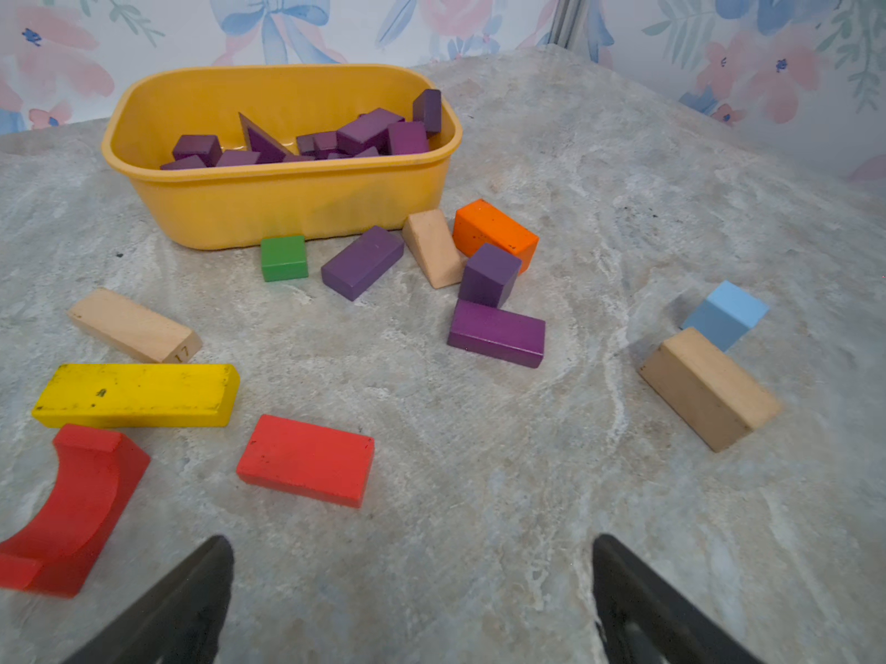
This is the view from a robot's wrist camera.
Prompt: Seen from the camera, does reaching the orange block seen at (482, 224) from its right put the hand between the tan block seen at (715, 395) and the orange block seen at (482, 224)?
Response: Yes

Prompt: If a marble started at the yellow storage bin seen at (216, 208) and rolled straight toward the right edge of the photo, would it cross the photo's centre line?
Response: Yes

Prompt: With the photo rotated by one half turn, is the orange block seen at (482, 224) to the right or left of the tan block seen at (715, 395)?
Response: Right

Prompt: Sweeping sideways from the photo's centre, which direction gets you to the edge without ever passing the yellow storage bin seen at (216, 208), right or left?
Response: Right

